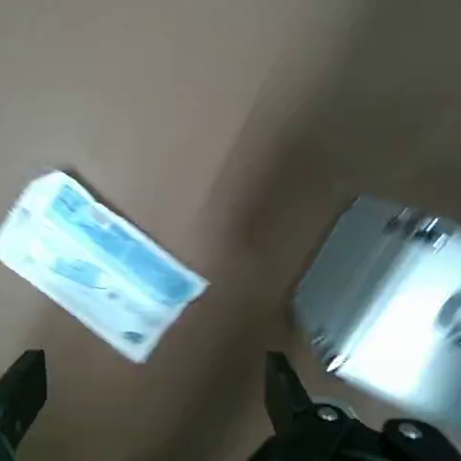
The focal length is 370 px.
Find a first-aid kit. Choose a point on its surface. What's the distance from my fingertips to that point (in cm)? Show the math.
Where the fingertips would meet: at (157, 356), depth ≈ 15.6 cm
First-aid kit: at (392, 307), depth ≈ 31.1 cm
Ahead = object depth − fingertip depth = 31.1 − 15.6 = 15.5 cm
Right of the fingertips ≈ 18.9 cm
Down from the fingertips ≈ 1.0 cm
Total distance = √(ahead² + right² + down²) = √(15.5² + 18.9² + 1.0²) = 24.5 cm
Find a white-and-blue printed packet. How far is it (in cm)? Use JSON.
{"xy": [99, 264], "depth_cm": 46.4}
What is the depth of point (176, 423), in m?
0.52
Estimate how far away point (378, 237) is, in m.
0.35
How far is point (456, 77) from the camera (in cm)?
41.0
